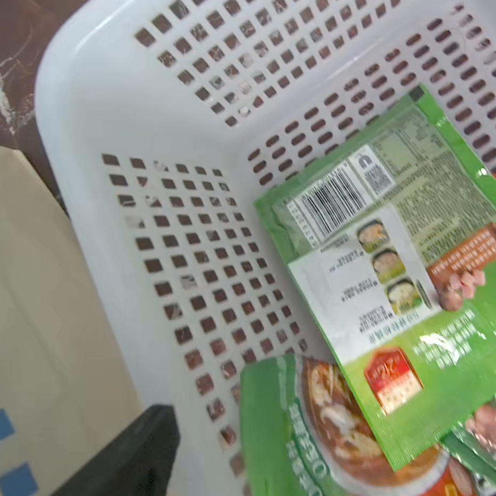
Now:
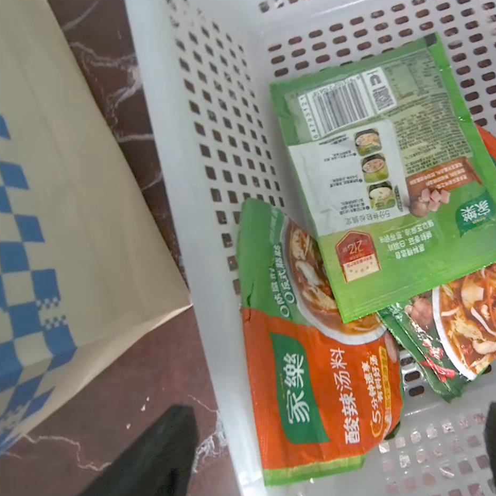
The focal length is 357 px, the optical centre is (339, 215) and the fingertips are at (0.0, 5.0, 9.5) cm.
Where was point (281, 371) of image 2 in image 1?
out of view
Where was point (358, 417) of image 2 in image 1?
out of view
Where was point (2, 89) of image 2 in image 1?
out of view
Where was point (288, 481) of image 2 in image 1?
out of view
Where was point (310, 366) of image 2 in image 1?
out of view
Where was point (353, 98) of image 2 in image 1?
[346, 190]
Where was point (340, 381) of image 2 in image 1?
out of view
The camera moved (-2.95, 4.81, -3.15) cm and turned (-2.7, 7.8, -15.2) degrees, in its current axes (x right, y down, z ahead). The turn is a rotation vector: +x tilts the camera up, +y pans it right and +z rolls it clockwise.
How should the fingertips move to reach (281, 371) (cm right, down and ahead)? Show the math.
Same point in image 1: out of view, so can't triangulate
Depth by eye ~ 16.2 cm
Right of the camera ~ -2.6 cm
Down from the camera ~ 6.6 cm
Offset = (right, down, depth) - fingertips = (-2.6, 6.6, 16.2) - (0.0, 5.0, 9.5) = (-2.6, 1.6, 6.7) cm
Would closing now pinch that exact spot? no
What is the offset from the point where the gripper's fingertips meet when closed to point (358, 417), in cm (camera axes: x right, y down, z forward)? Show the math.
Same point in image 1: out of view, so can't triangulate
Depth by eye ~ 18.0 cm
Right of the camera ~ 0.9 cm
Down from the camera ~ 9.5 cm
Offset = (right, down, depth) - fingertips = (0.9, 9.5, 18.0) - (0.0, 5.0, 9.5) = (0.9, 4.5, 8.5) cm
Would closing now pinch that exact spot? no
